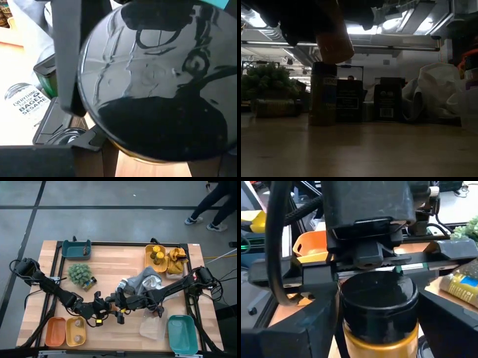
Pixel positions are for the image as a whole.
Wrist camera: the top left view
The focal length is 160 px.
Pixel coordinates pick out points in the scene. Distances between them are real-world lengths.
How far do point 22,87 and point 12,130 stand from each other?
0.067m

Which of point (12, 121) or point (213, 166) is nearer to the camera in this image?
point (213, 166)

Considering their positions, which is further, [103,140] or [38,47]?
[38,47]

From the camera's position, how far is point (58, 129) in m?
0.159

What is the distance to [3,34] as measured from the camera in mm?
371

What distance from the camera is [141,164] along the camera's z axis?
0.211 m

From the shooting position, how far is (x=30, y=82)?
298 mm

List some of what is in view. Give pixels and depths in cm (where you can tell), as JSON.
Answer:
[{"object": "bagel-seasoning jar", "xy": [25, 100], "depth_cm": 23.6}, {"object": "lid", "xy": [169, 84]}]

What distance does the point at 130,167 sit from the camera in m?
0.210

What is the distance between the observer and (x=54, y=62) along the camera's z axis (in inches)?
9.11

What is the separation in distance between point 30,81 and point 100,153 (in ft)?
0.926

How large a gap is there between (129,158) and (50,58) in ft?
0.585

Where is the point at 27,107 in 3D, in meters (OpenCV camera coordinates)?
(-0.124, 0.027, 0.228)

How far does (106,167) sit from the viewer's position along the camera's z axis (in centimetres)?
7.2

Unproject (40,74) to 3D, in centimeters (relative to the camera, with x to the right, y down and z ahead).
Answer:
(-10.3, -1.8, 21.9)

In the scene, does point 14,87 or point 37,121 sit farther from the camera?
point 14,87

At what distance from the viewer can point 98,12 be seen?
2.64 inches

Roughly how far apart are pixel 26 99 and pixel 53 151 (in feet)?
0.755
